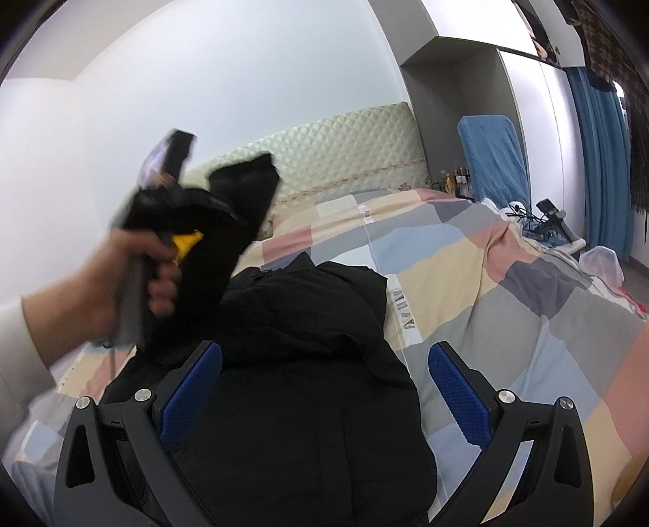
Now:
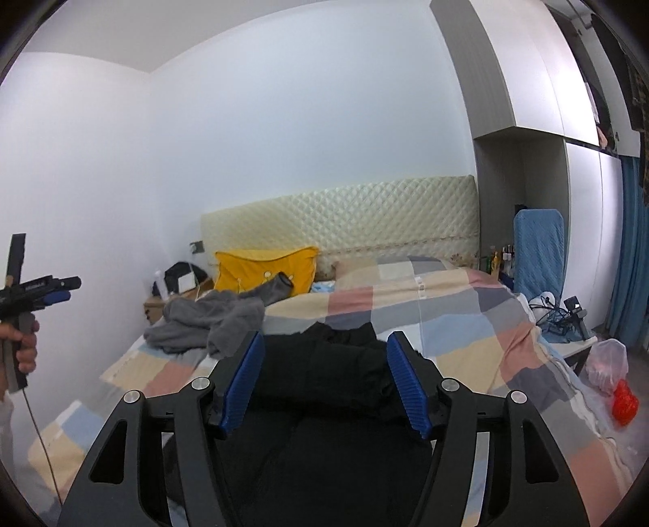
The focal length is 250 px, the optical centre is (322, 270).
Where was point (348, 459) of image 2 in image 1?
[274, 426]
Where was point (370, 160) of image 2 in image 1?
[293, 105]
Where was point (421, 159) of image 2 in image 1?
[347, 95]
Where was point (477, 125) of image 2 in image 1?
[401, 51]
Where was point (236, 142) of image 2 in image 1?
[156, 121]
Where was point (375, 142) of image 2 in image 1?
[295, 86]
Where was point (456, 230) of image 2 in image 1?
[397, 157]
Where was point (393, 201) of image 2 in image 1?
[323, 139]
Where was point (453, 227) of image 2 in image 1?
[394, 155]
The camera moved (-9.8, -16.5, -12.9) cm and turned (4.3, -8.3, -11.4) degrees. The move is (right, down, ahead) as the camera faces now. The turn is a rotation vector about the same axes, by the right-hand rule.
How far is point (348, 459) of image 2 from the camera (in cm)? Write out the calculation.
Same point in image 1: (274, 426)
Lens distortion: too large to triangulate
Estimated depth ≈ 34.9 cm
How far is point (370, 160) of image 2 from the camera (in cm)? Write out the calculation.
Same point in image 1: (293, 105)
Lens distortion: too large to triangulate
Estimated depth ≈ 129.5 cm
